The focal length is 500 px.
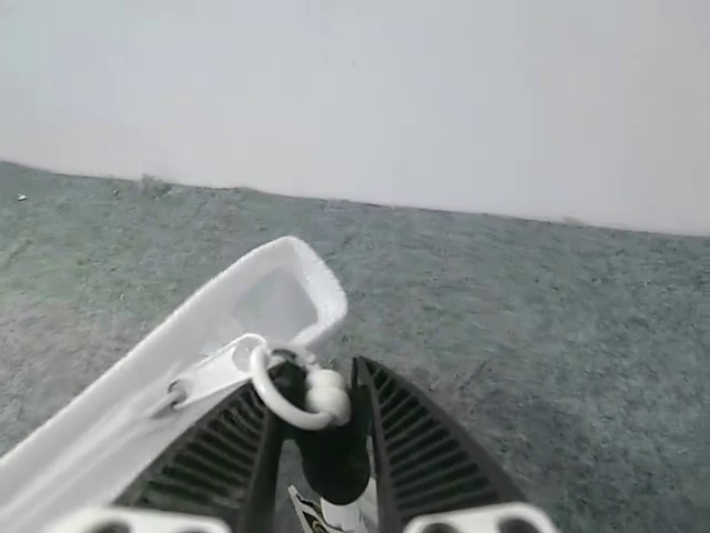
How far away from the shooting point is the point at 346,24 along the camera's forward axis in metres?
0.399

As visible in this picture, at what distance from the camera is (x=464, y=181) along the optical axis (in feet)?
1.536

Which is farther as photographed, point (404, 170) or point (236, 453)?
point (404, 170)

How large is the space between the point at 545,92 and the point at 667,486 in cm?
28.1

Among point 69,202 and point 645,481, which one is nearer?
point 645,481

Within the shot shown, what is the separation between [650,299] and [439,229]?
0.579 feet

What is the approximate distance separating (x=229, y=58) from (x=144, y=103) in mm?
117

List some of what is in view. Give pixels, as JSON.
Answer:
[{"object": "black pull cord", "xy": [324, 445]}]

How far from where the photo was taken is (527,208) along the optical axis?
0.469 metres

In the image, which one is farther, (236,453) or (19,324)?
(19,324)

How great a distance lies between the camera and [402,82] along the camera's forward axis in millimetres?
415

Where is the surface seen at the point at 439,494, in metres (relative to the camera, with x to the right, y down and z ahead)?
(0.012, 0.037, 0.082)

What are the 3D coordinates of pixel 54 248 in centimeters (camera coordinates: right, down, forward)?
(-32.4, -2.0, 52.4)

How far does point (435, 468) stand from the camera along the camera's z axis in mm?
88

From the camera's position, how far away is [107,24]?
44.8 cm

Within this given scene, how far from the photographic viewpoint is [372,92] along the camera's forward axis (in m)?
0.429

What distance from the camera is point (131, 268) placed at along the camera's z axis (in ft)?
1.581

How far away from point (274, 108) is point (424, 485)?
17.26 inches
